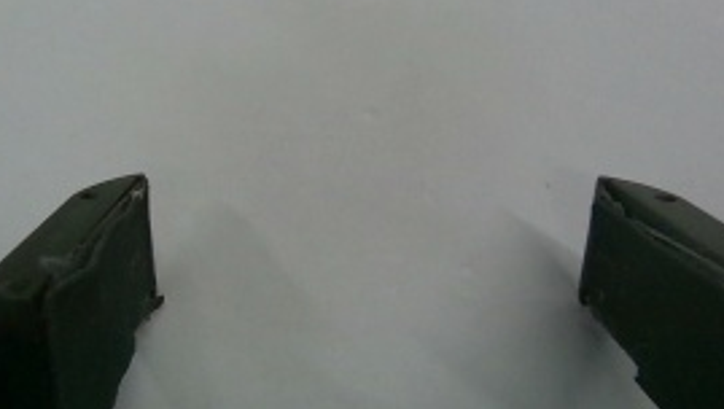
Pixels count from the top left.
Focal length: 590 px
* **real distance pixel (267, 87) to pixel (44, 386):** 3.3 inches
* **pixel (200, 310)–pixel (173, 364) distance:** 0.4 inches
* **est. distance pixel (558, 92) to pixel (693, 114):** 1.2 inches
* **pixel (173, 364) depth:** 4.0 inches
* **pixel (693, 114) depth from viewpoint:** 5.3 inches
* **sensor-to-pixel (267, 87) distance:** 5.0 inches
